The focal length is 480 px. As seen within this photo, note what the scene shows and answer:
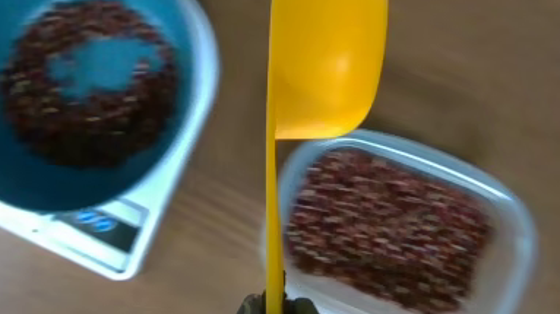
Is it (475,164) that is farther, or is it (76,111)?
(475,164)

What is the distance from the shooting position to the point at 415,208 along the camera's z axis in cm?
33.2

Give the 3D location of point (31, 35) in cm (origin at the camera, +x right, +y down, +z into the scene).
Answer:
(-17.5, -8.6, 33.3)

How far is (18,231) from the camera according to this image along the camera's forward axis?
1.207 feet

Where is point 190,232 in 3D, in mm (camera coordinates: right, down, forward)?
(-70, 59, 375)

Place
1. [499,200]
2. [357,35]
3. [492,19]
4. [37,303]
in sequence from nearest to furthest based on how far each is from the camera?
[357,35] < [499,200] < [492,19] < [37,303]

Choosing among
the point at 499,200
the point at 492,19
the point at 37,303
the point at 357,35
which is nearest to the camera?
the point at 357,35

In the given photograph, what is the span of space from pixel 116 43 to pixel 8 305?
23.2cm

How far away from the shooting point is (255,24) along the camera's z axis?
36.8 cm

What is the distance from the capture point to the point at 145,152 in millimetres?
332

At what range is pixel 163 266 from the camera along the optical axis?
37.7 centimetres

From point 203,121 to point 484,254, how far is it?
0.226 metres

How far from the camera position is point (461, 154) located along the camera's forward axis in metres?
0.363

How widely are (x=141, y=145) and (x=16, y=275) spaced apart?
163mm

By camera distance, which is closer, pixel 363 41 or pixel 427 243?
pixel 363 41

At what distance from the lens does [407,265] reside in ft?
1.102

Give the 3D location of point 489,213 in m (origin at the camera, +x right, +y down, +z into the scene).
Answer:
(0.143, 0.039, 0.324)

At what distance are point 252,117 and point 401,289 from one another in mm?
168

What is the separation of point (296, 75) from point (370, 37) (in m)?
0.022

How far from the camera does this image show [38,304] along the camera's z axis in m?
0.384

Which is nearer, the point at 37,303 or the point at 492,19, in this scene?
the point at 492,19

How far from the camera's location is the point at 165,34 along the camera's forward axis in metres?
0.329

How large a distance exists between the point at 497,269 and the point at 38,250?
346mm
